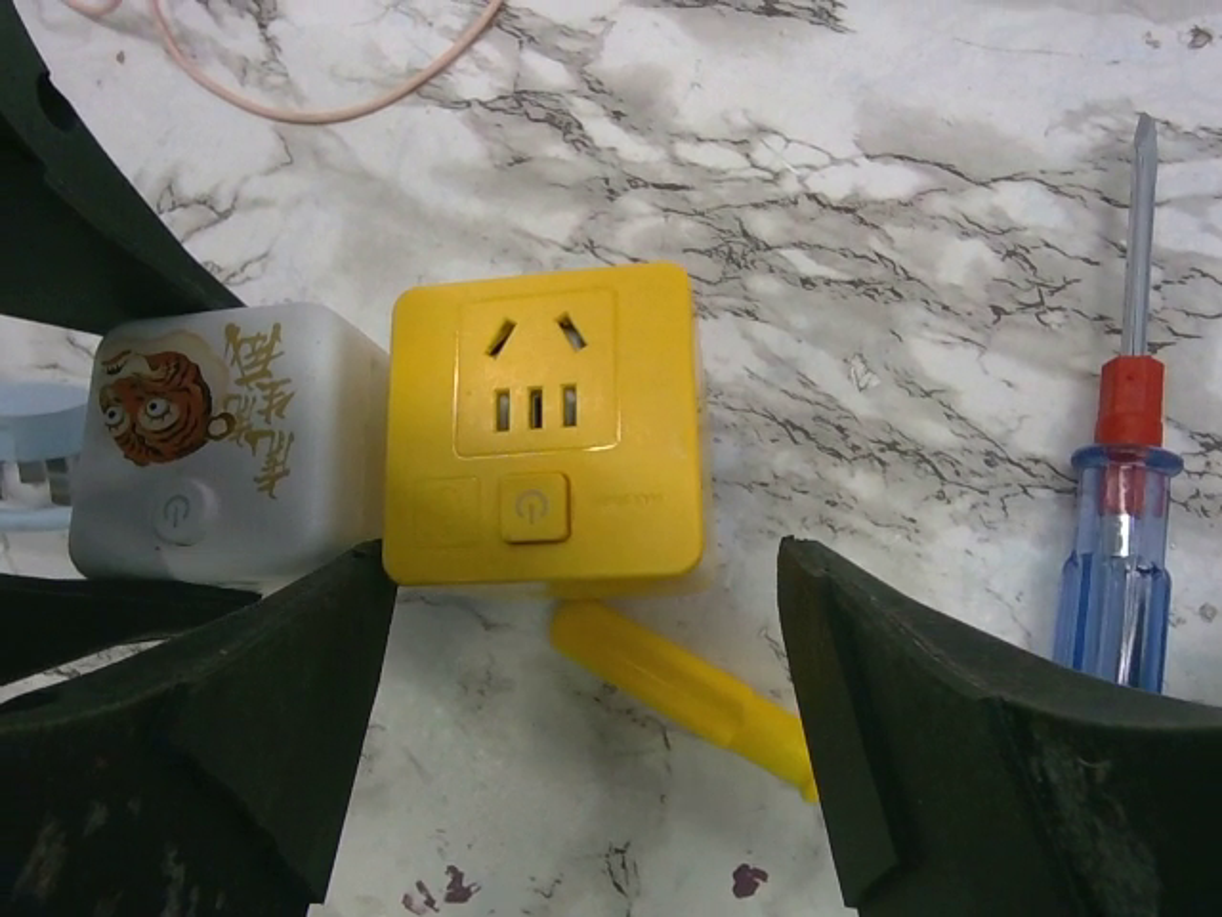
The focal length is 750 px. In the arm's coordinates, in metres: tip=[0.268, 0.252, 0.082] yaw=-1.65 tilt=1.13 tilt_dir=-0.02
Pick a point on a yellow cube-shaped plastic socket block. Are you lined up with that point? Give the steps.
Yellow cube-shaped plastic socket block: at (545, 459)
Spot straight below the gripper: (587, 562)
Gap right in the image ≈ -0.004 m
Gap up in the image ≈ 0.016 m
Image right, in the arm's axes = (cos(yaw), sin(yaw)) = (cos(-1.65), sin(-1.65)) = (-0.079, -0.997)
Image up, in the arm's axes = (-sin(yaw), cos(yaw)) = (0.997, -0.079)
Move = gap right * image right + gap up * image up = -0.004 * (-0.079, -0.997) + 0.016 * (0.997, -0.079) = (0.016, 0.003) m
Goal = tip + move = (0.268, 0.252) + (0.016, 0.003) = (0.284, 0.255) m
Distance to move = sqrt(0.016^2 + 0.003^2) = 0.016 m
Lined up (within 0.02 m)? 0.016 < 0.02, so yes
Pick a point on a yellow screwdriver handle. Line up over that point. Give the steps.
Yellow screwdriver handle: at (697, 696)
Spot straight below the gripper: (587, 562)
Gap right in the image ≈ 0.018 m
Gap up in the image ≈ -0.028 m
Image right, in the arm's axes = (cos(yaw), sin(yaw)) = (cos(-1.65), sin(-1.65)) = (-0.079, -0.997)
Image up, in the arm's axes = (-sin(yaw), cos(yaw)) = (0.997, -0.079)
Move = gap right * image right + gap up * image up = 0.018 * (-0.079, -0.997) + (-0.028) * (0.997, -0.079) = (-0.029, -0.016) m
Goal = tip + move = (0.268, 0.252) + (-0.029, -0.016) = (0.239, 0.236) m
Distance to move = sqrt((-0.029)^2 + (-0.016)^2) = 0.033 m
Lined up before moving (within 0.02 m)? 0.033 >= 0.02, so no
